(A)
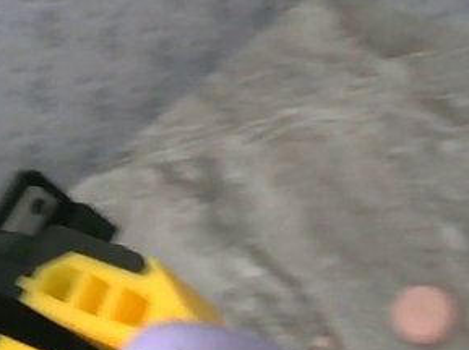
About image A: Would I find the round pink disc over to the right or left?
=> right
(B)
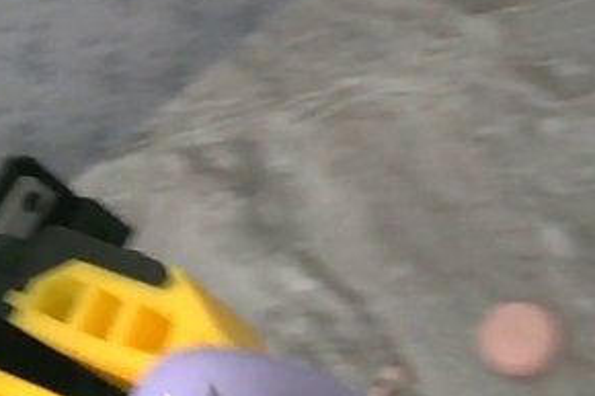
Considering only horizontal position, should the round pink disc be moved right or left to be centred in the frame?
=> left
